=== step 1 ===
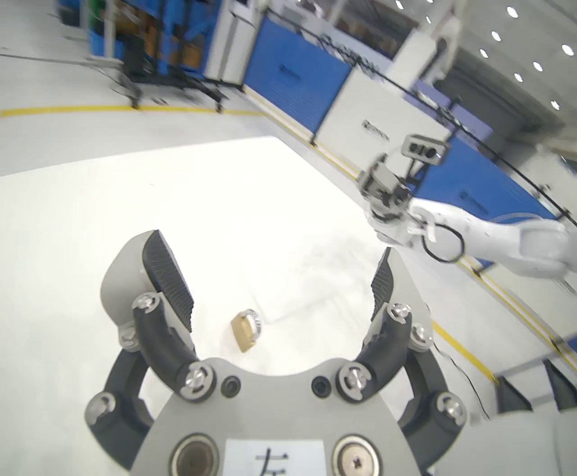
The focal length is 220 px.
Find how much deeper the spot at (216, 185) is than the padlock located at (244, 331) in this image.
0.7 ft
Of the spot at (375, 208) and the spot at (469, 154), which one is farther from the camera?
the spot at (469, 154)
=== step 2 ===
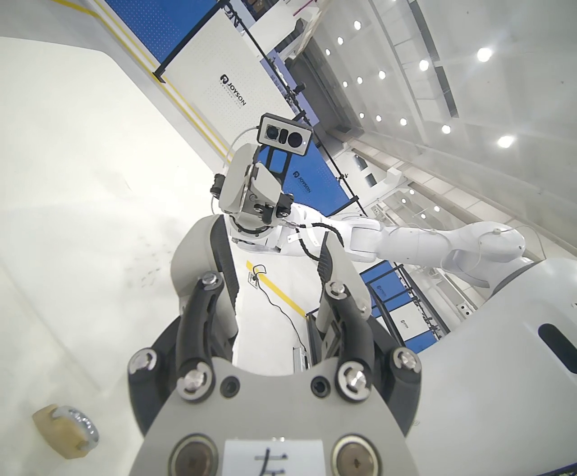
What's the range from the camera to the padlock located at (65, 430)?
0.4 ft
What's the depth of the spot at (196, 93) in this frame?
8.0 ft
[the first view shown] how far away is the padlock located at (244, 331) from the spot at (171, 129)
6.4 ft
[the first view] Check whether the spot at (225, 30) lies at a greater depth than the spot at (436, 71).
no
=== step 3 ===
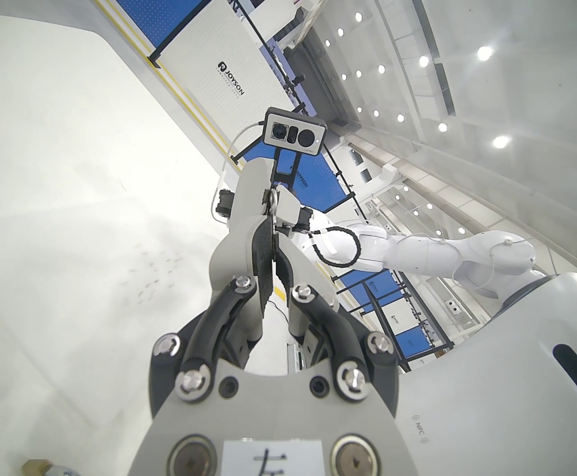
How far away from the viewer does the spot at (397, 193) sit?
22.8 ft
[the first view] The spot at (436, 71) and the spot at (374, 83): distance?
22.1 ft
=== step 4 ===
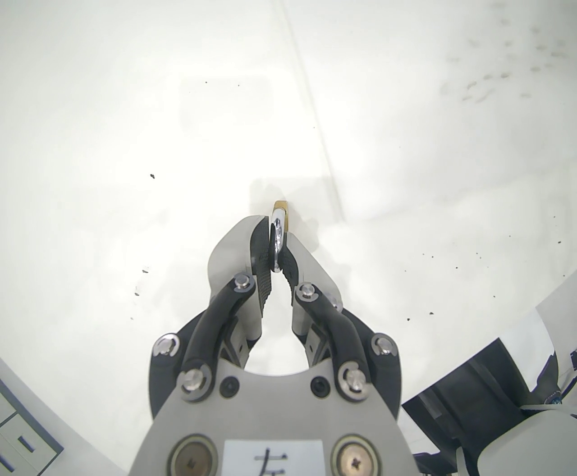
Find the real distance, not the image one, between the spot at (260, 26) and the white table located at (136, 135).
0.4 ft
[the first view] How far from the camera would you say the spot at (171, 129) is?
5.6 ft
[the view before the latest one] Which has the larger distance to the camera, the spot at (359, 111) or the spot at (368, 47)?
the spot at (359, 111)
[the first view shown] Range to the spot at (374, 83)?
7.8 ft
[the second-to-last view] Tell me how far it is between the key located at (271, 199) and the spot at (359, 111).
30.3 ft
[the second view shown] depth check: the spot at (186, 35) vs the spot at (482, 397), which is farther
the spot at (186, 35)
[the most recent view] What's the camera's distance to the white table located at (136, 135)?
0.5 ft
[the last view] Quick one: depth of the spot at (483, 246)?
0.6 ft
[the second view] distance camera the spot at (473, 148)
19.0 ft
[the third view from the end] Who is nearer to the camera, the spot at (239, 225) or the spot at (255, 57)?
the spot at (239, 225)
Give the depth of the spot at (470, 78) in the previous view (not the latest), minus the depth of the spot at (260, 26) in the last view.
14.6 ft
